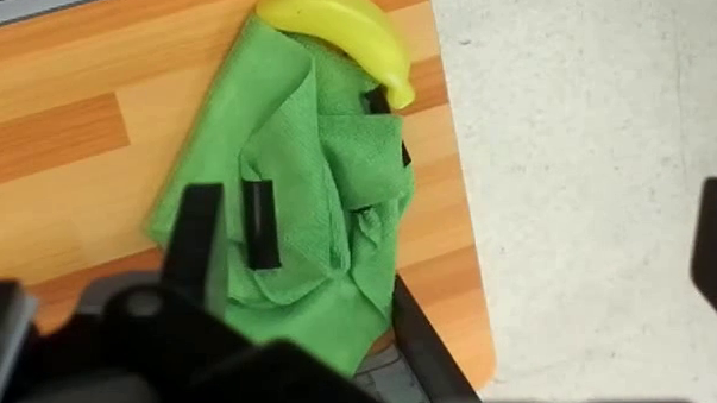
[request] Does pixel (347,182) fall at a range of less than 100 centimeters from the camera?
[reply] Yes.
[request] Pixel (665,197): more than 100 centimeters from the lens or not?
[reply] Yes.
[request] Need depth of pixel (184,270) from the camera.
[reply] Around 12.6 centimeters.
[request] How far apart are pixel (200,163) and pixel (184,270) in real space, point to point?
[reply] Around 34.9 centimeters.
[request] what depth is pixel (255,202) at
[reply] Around 47.8 centimeters.
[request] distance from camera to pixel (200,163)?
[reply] Around 46.8 centimeters.
